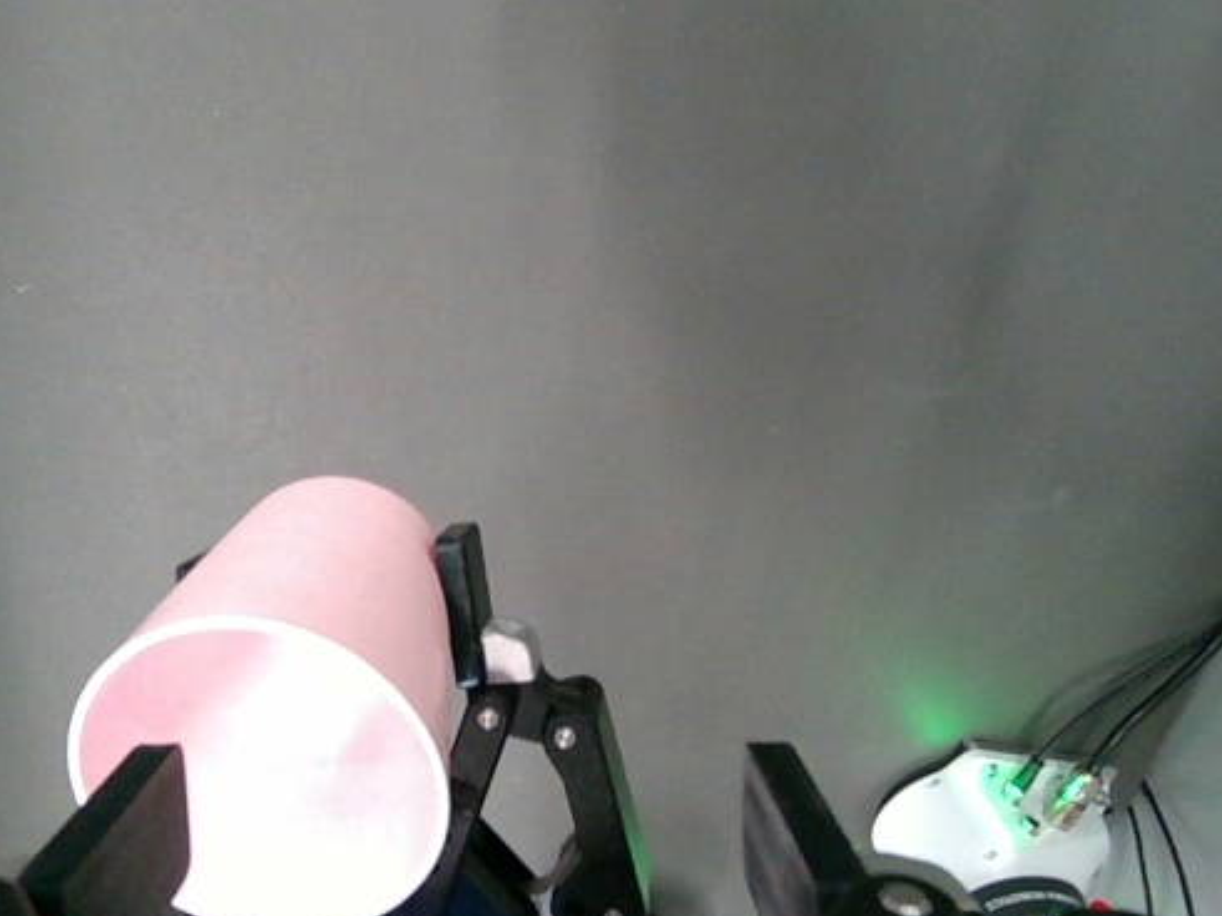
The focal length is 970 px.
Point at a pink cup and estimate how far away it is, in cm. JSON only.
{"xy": [282, 757], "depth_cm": 21.9}
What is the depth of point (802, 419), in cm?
65.4
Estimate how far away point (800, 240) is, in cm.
59.6
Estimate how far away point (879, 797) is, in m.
0.849
